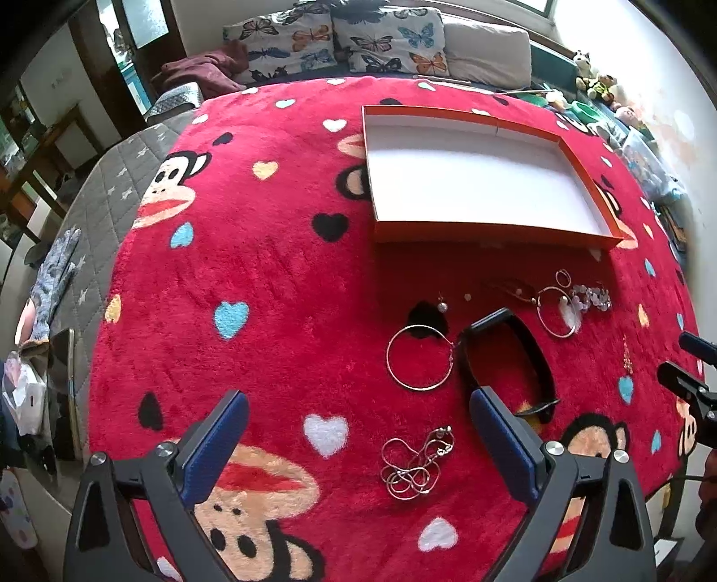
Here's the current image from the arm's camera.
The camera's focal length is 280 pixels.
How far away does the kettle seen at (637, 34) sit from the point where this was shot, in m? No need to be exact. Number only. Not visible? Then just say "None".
None
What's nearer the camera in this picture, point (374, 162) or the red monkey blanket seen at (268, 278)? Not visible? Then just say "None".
red monkey blanket seen at (268, 278)
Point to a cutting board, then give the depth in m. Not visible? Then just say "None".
None
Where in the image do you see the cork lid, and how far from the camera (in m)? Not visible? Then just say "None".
None
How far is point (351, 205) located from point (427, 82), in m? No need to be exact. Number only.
0.35
